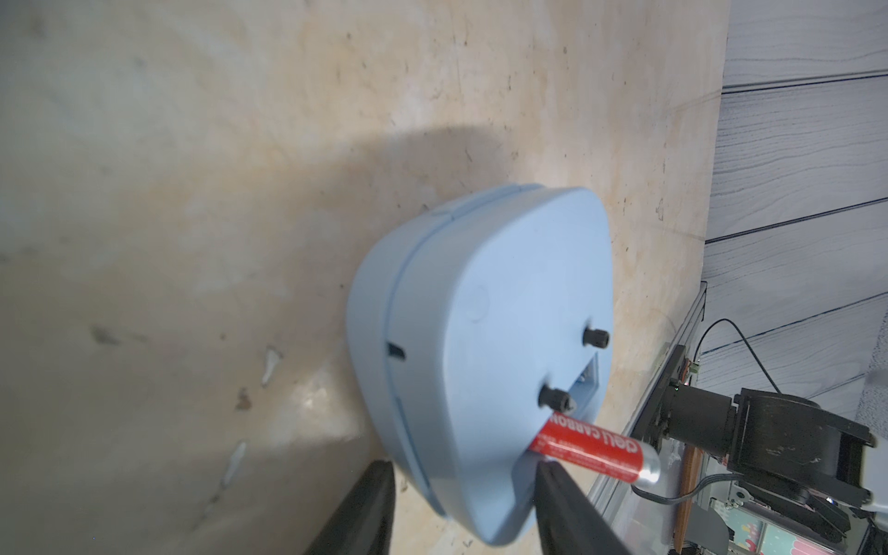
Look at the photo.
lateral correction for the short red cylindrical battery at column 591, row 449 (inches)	1.5 to the right
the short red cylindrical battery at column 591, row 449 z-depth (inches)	3.5
